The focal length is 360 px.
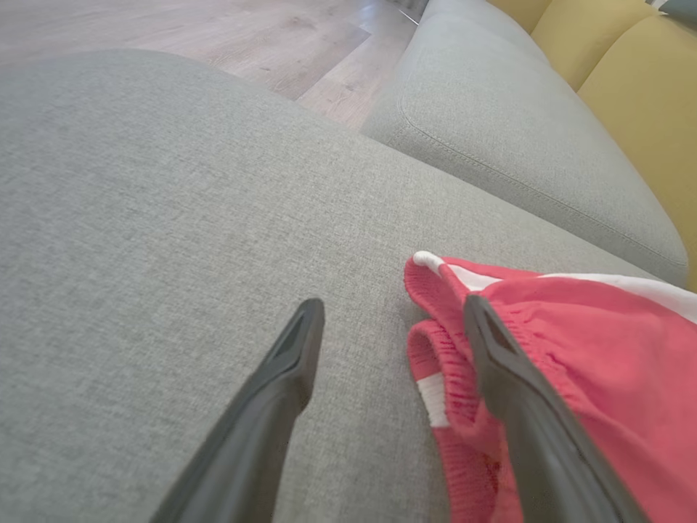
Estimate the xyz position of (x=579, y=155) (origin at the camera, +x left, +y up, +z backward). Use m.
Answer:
(-0.363, 0.168, -0.524)

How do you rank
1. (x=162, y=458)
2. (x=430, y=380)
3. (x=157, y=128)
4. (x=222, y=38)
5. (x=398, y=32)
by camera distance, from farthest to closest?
(x=398, y=32) > (x=222, y=38) > (x=157, y=128) > (x=430, y=380) > (x=162, y=458)

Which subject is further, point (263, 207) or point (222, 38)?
point (222, 38)

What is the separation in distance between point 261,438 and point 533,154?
533 millimetres

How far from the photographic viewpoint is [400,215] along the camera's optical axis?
228mm

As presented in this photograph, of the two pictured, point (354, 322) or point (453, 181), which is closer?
point (354, 322)

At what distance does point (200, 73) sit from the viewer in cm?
29.8

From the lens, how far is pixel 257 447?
0.066m

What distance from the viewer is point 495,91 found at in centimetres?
60.1

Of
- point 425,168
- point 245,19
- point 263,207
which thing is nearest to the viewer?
point 263,207

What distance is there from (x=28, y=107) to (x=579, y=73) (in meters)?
1.644

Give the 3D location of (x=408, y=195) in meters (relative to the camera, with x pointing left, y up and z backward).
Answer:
(-0.043, 0.046, -0.250)

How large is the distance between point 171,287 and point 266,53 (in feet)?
4.587

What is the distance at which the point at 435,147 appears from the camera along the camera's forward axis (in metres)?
0.455

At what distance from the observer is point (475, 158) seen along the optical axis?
1.491 ft

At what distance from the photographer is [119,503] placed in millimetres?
97

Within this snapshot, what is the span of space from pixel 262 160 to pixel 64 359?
14.7 cm

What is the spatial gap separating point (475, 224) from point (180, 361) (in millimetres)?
203

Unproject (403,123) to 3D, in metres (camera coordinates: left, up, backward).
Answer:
(-0.073, 0.184, -0.473)

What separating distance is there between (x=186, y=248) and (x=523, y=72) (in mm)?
917

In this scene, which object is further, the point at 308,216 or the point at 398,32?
the point at 398,32

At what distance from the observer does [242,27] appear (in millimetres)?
1393

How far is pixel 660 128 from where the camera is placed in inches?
29.24
